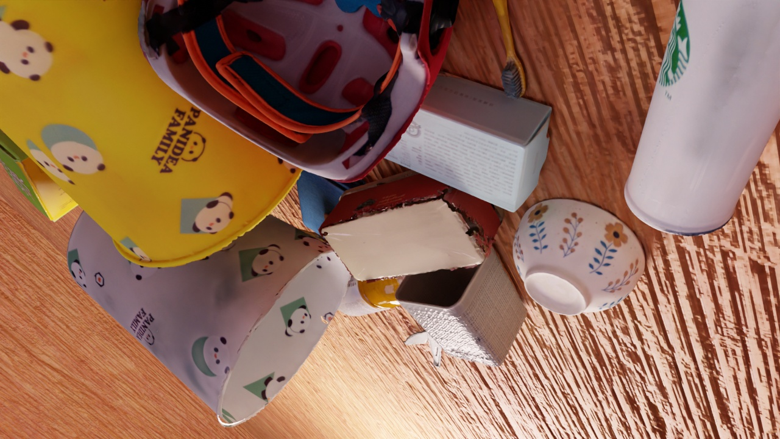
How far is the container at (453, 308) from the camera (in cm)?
60.8
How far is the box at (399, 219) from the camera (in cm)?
54.4
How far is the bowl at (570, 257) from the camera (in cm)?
48.9
